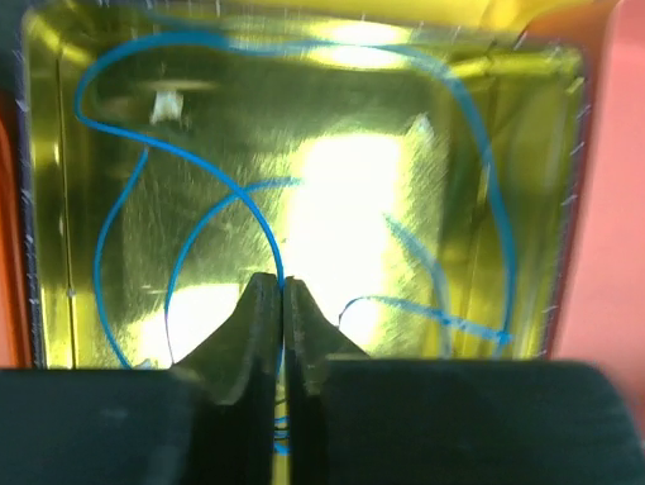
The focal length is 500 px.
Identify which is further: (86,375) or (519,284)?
(519,284)

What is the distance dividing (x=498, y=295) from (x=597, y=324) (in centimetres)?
10.2

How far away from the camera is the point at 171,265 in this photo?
0.191m

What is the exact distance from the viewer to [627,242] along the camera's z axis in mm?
268

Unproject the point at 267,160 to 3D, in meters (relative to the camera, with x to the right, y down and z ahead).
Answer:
(-0.022, -0.032, 0.193)

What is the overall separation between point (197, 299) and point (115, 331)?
3.4 centimetres

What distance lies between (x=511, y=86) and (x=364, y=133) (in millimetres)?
57

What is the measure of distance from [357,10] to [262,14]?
6.9 centimetres

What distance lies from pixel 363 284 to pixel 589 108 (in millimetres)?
108

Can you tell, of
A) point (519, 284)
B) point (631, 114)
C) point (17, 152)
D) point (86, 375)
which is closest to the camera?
point (86, 375)

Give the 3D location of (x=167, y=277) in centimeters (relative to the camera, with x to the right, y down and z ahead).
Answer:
(-6.1, 1.4, 19.2)

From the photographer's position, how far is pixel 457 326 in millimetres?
228

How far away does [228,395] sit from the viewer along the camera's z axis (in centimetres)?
4.1

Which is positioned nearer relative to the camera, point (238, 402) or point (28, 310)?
point (238, 402)

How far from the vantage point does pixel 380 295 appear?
0.222 metres

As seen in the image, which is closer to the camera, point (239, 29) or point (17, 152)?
point (17, 152)

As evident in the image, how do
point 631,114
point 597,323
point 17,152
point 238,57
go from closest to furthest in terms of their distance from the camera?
1. point 17,152
2. point 238,57
3. point 631,114
4. point 597,323

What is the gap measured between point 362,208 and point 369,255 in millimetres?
21

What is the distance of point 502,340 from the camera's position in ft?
0.672

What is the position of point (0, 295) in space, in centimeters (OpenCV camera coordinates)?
(-12.0, 2.0, 17.7)

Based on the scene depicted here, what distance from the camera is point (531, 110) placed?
183 millimetres

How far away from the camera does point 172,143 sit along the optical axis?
179 millimetres

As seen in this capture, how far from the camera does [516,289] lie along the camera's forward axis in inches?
7.78
